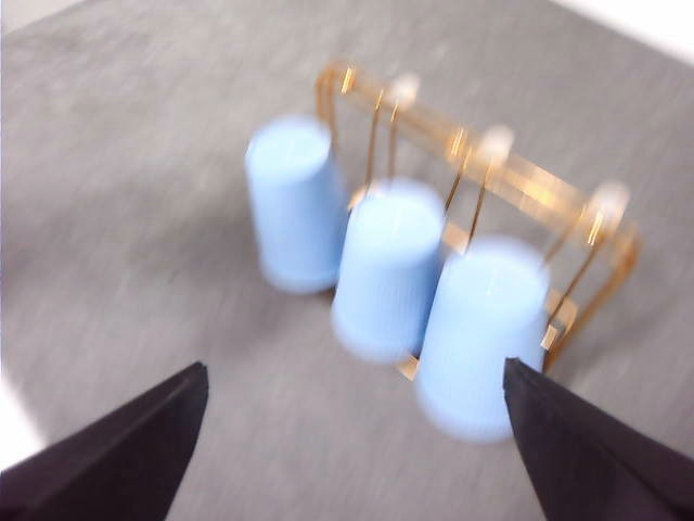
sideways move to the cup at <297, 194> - Left: 3.7 cm
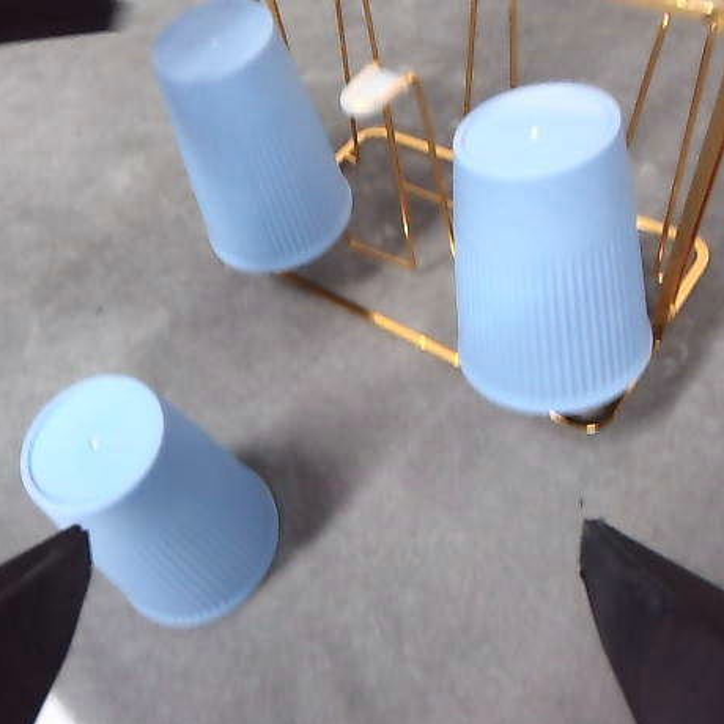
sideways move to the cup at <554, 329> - Right: 8.2 cm
